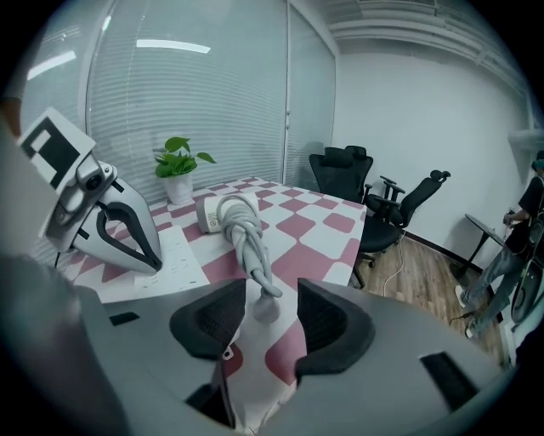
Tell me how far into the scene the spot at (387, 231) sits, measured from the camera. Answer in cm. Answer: It's about 81.1 centimetres away.
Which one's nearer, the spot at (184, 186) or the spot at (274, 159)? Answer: The spot at (184, 186).
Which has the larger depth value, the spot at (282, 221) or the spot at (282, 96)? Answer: The spot at (282, 96) lies farther out.
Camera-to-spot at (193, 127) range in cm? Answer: It's 45.7 centimetres away.
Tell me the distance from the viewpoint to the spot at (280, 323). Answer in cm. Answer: 11.5 centimetres from the camera.
